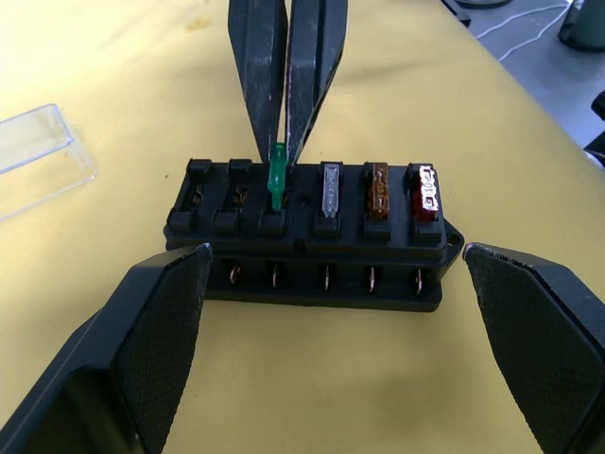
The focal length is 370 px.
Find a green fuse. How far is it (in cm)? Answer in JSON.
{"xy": [275, 178], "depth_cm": 12.2}
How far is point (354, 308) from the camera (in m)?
0.13
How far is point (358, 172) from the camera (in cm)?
13.2
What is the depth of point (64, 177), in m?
0.18
